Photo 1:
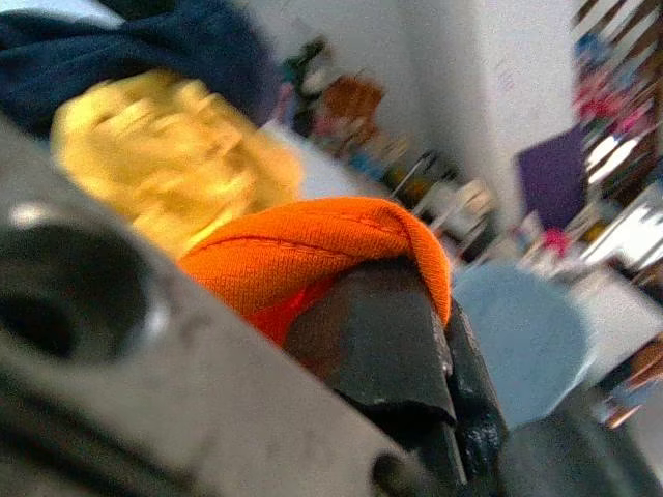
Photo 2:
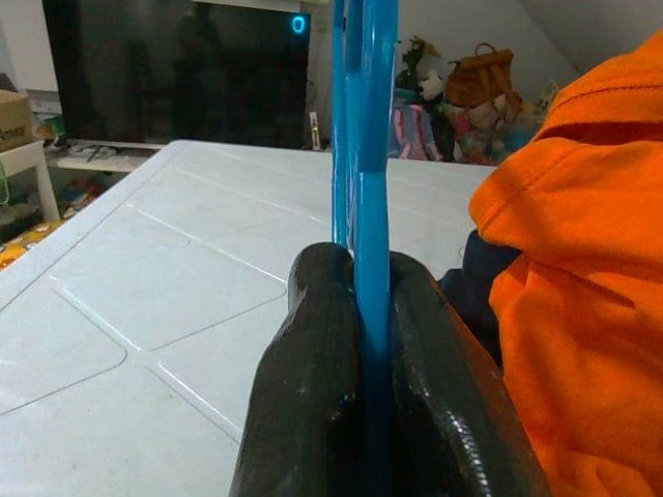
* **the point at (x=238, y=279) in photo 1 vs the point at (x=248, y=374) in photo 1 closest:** The point at (x=248, y=374) in photo 1.
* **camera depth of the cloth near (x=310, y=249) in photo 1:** 0.070 meters.
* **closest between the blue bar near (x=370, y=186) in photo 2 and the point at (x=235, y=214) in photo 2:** The blue bar near (x=370, y=186) in photo 2.
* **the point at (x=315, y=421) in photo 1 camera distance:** 0.052 meters.
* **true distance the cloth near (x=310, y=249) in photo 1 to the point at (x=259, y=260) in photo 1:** 0.009 meters.
